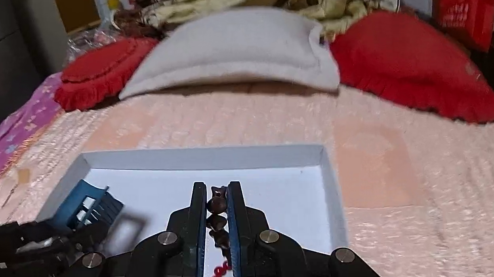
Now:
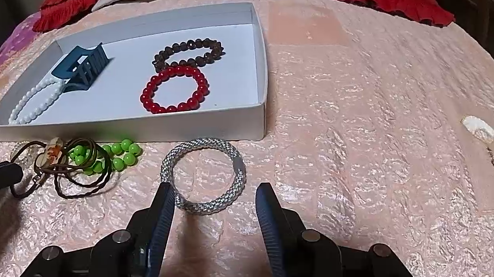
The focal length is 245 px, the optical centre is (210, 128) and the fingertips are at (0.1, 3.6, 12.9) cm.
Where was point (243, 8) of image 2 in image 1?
[312, 150]
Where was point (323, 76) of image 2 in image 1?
[404, 270]
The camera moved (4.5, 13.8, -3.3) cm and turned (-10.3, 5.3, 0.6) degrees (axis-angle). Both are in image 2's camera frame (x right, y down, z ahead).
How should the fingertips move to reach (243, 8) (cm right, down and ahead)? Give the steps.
Match in image 1: (312, 150)
Lens distortion: too large to triangulate
Depth by eye ≈ 29.9 cm
Right of the camera ≈ 4.5 cm
Down from the camera ≈ -16.1 cm
From the fingertips = (right, down, depth) - fingertips = (4.5, -16.1, 29.9) - (0.1, 3.6, 12.9) = (4.4, -19.7, 17.0) cm
Between the fingers? no
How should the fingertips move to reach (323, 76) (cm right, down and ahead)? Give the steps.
Match in image 1: (404, 270)
Lens distortion: too large to triangulate
Depth by eye ≈ 21.3 cm
Right of the camera ≈ 10.7 cm
Down from the camera ≈ -4.9 cm
From the fingertips = (right, down, depth) - fingertips = (10.7, -4.9, 21.3) - (0.1, 3.6, 12.9) = (10.6, -8.5, 8.4) cm
Between the fingers? no
